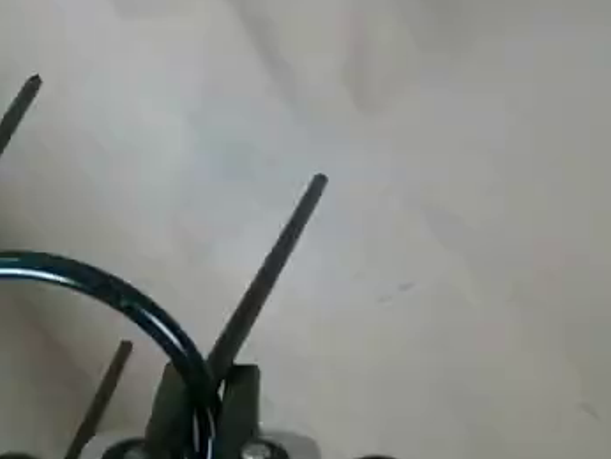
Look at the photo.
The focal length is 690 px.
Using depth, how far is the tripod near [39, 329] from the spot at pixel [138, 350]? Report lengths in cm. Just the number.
5.3
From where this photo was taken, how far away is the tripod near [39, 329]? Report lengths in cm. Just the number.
34.8
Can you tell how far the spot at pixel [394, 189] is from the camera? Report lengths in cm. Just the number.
30.1
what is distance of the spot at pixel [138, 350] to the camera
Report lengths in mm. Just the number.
348
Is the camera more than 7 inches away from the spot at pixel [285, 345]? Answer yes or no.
yes
